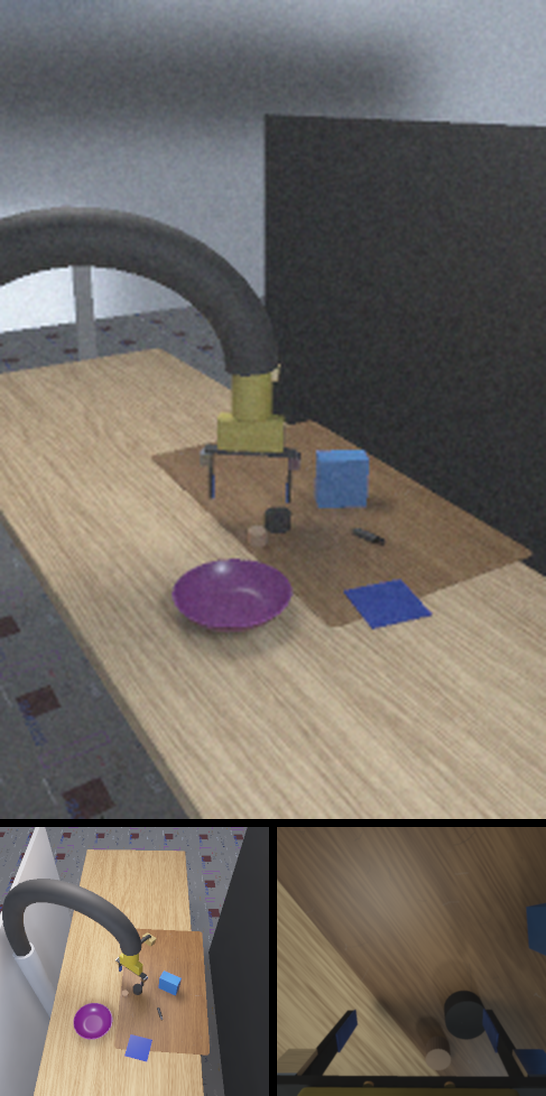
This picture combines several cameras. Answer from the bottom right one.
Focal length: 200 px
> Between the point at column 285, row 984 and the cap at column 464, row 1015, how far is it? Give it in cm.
approx 17.2 cm
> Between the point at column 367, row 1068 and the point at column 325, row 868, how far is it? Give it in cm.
approx 20.0 cm
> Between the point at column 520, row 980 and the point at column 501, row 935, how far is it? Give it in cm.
approx 4.6 cm
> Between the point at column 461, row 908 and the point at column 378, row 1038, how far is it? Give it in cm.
approx 15.2 cm
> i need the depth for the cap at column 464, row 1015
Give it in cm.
16.9 cm or so.
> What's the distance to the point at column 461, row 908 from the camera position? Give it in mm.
168 mm from the camera.
